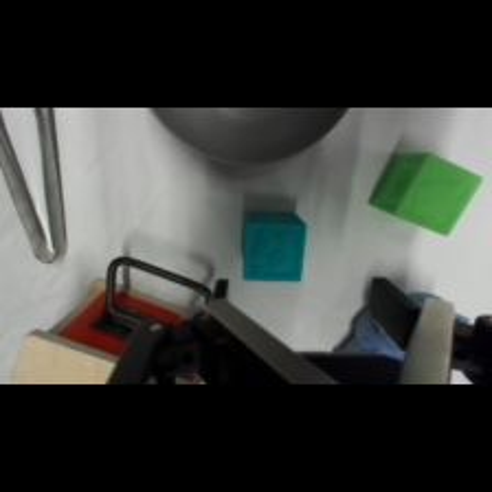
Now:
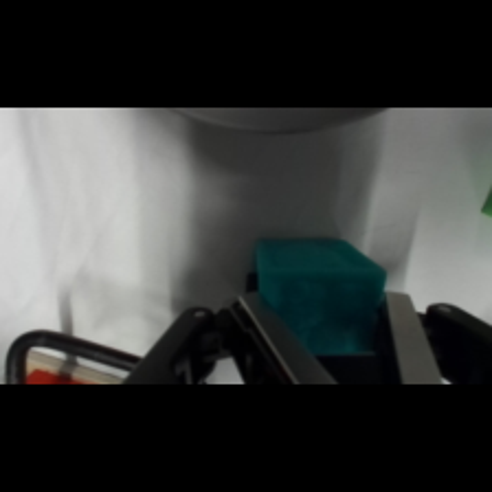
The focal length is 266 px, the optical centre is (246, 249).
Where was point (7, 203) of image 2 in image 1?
[99, 188]
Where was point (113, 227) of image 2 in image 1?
[158, 204]
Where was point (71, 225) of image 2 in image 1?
[134, 202]
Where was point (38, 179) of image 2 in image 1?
[118, 175]
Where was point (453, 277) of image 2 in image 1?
[355, 241]
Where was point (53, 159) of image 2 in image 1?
[128, 165]
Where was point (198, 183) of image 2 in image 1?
[208, 181]
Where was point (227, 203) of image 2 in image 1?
[224, 193]
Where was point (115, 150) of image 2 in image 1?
[162, 161]
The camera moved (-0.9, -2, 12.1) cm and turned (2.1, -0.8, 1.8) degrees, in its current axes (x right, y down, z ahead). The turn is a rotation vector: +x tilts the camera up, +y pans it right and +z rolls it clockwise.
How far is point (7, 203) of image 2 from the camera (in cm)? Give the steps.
Match in image 1: (99, 188)
Lens distortion: small
With the camera's turn undone = (99, 188) rotated by (-2.1, 0.8, -1.8) degrees = (103, 203)
Parallax in x = 103 - 7 = 96 px
Pixels from centre = 103 - 246 = -143 px
Depth = (focal length * move right - pixels from centre * move ahead) / parallax = (266 * (-0.9) - (-143) * 12.1) / 96 = (-239.4 - (-1730.3)) / 96 = 1490.9 / 96 = 15.5 cm
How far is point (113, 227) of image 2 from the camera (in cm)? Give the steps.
Match in image 1: (158, 204)
Lens distortion: small
With the camera's turn undone = (158, 204) rotated by (-2.1, 0.8, -1.8) degrees = (161, 217)
Parallax in x = 161 - 113 = 48 px
Pixels from centre = 161 - 246 = -85 px
Depth = (focal length * move right - pixels from centre * move ahead) / parallax = (266 * (-0.9) - (-85) * 12.1) / 48 = (-239.4 - (-1028.5)) / 48 = 789.1 / 48 = 16.4 cm
